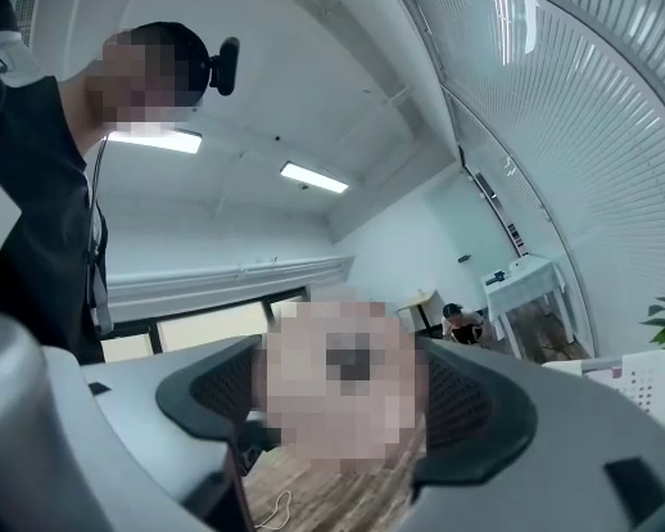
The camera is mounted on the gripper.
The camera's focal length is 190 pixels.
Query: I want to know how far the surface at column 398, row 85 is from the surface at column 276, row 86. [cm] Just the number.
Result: 174.8
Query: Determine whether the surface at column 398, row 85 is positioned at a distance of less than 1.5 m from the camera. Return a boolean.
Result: false
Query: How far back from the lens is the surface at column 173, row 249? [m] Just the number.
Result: 2.221
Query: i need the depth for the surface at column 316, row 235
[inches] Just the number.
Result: 171.2
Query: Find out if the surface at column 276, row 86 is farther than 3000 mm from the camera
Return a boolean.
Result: false
